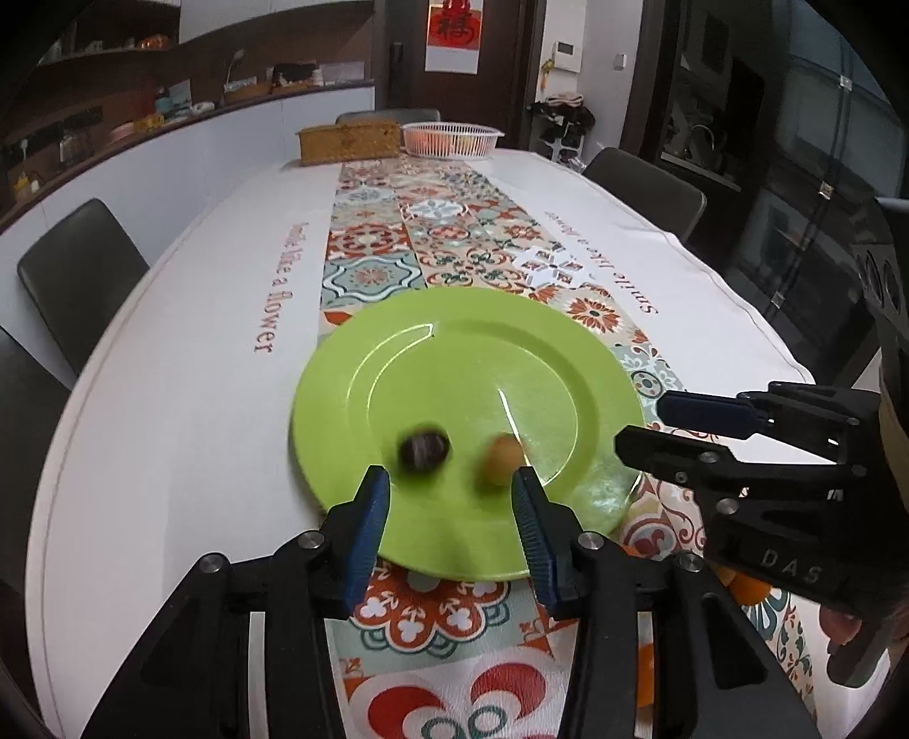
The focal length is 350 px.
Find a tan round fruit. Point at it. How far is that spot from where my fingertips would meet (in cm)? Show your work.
Where the fingertips would meet: at (449, 477), depth ≈ 13.1 cm
Tan round fruit: at (503, 455), depth ≈ 17.9 cm
Forward = object depth − fingertip depth = 17.9 − 13.1 = 4.8 cm
Right of the fingertips ≈ 2.8 cm
Down from the fingertips ≈ 0.1 cm
Straight-line distance = √(forward² + right² + down²) = √(4.8² + 2.8² + 0.1²) = 5.6 cm
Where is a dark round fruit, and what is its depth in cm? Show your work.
Pixel: (424, 449)
Opposite edges: (396, 451), (449, 451)
Size in pixels = 449 − 396 = 53 px
Actual size ≈ 2.7 cm
Distance from the camera = focal length × actual size ÷ size in pixels = 350 × 2.7 ÷ 53 = 17.8 cm
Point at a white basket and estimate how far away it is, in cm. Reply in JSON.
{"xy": [452, 140], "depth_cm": 70.4}
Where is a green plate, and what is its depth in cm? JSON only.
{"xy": [466, 370], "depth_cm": 23.9}
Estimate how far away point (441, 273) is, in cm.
33.6
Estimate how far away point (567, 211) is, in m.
0.512
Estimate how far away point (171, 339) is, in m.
0.256
